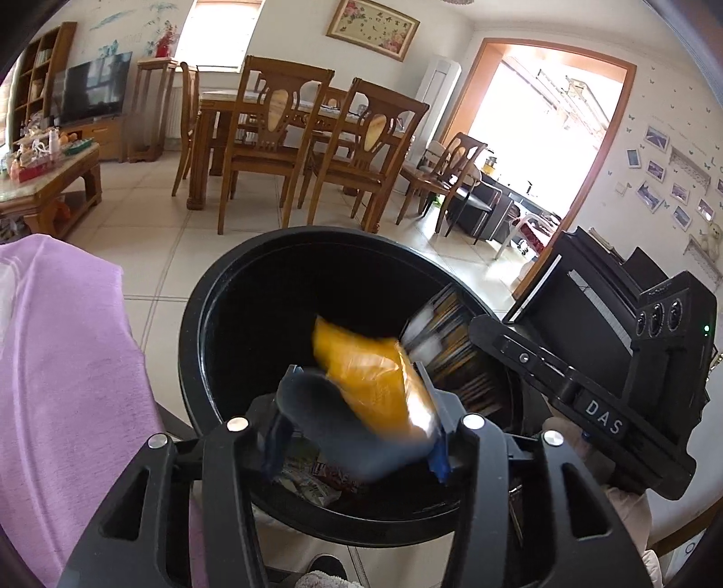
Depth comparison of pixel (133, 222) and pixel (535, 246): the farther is pixel (535, 246).
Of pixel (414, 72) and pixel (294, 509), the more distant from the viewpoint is pixel (414, 72).
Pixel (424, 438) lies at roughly eight centimetres from the camera.
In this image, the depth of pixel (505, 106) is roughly two hundred eighty centimetres.
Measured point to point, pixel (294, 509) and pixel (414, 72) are three hundred ninety-one centimetres apart.
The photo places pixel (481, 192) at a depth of two hundred fifty-nine centimetres.
